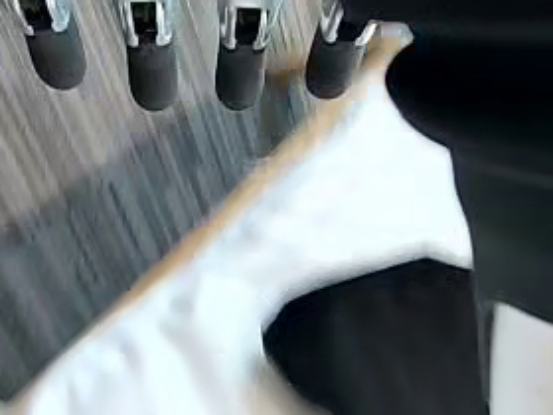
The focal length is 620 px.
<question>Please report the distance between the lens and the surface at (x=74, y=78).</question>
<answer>17.1 cm</answer>
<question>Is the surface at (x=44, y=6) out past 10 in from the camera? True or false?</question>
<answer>false</answer>
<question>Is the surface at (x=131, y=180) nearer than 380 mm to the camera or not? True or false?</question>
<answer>false</answer>
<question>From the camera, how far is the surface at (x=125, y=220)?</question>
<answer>91.7 cm</answer>
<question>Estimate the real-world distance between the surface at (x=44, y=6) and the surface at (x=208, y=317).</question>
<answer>30.5 cm</answer>
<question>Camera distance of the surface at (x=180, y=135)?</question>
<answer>103.8 cm</answer>
